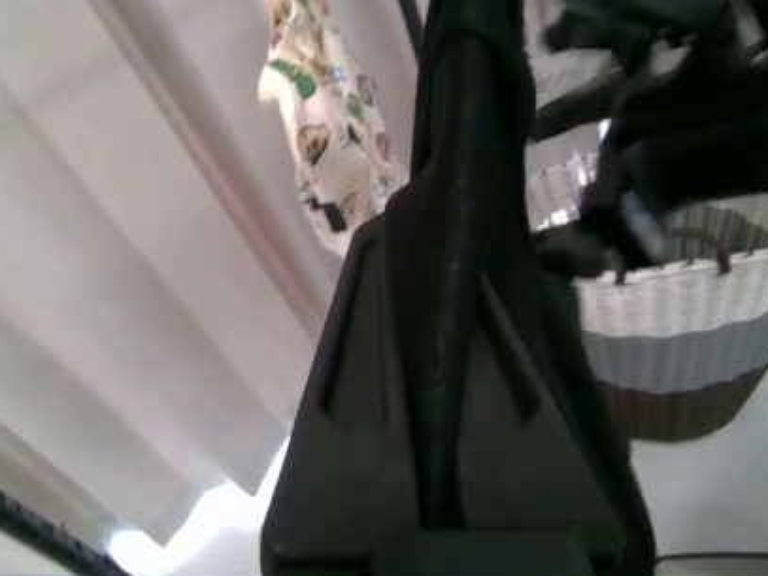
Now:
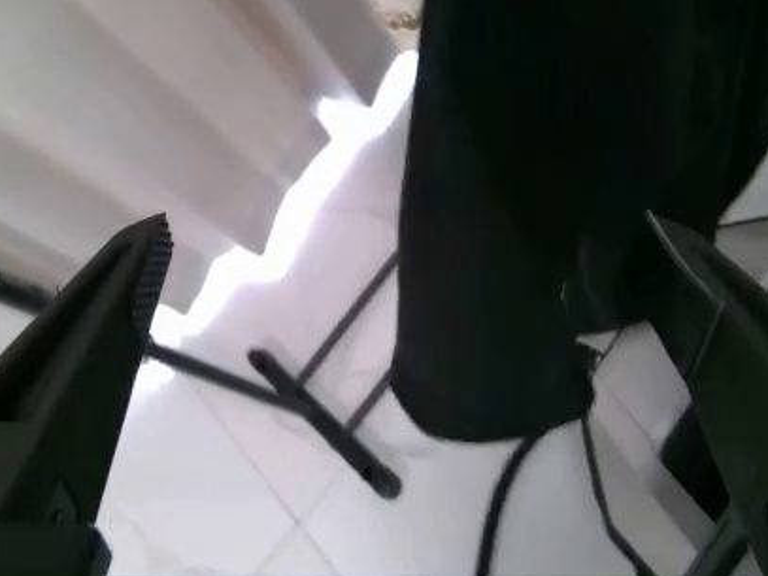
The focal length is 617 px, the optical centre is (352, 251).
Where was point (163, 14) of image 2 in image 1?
[213, 270]
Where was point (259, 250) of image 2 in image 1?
[251, 490]
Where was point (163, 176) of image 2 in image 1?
[176, 406]
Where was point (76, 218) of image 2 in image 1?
[86, 434]
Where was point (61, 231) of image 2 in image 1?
[69, 444]
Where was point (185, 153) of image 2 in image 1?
[202, 388]
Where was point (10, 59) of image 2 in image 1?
[76, 292]
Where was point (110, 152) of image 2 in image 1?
[135, 378]
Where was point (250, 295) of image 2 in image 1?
[229, 535]
